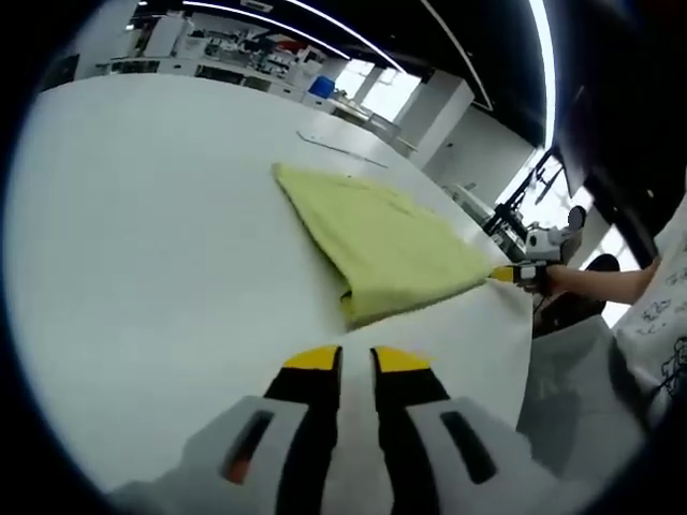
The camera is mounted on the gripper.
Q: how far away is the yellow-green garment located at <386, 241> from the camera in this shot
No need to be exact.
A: Maybe 10 in.
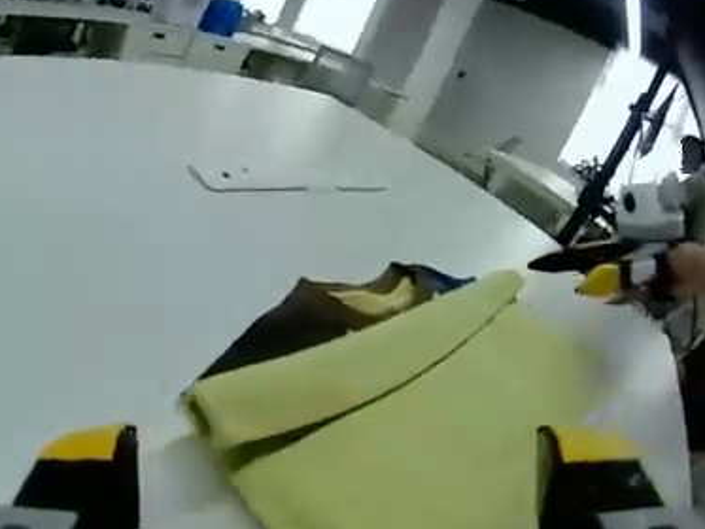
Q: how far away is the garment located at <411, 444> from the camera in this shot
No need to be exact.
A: Maybe 8 in.
